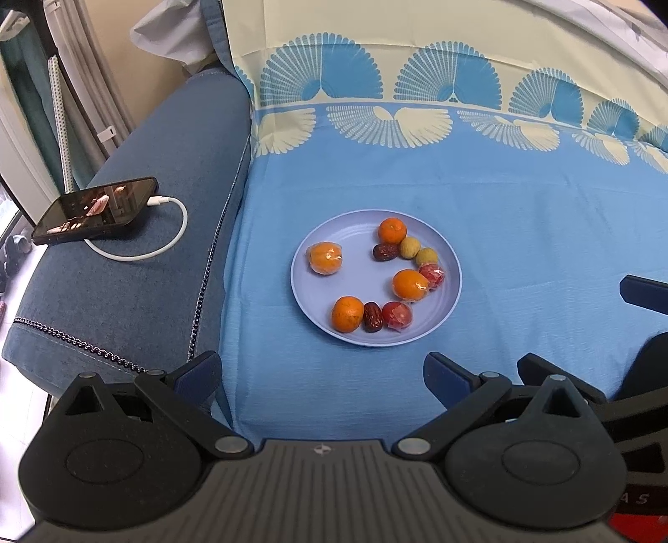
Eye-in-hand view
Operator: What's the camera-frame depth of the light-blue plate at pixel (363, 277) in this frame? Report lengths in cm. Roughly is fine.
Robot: About 37 centimetres.
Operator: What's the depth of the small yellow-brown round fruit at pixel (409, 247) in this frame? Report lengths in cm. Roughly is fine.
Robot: About 38 centimetres.
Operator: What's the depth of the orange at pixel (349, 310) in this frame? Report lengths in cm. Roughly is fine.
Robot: About 31 centimetres.
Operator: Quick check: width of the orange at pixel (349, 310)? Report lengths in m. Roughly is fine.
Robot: Close to 0.03 metres.
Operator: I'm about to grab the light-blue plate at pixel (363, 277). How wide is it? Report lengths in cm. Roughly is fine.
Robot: That'd be about 20 centimetres.
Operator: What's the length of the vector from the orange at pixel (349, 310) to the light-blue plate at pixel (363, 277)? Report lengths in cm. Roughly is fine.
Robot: 7 centimetres or so.
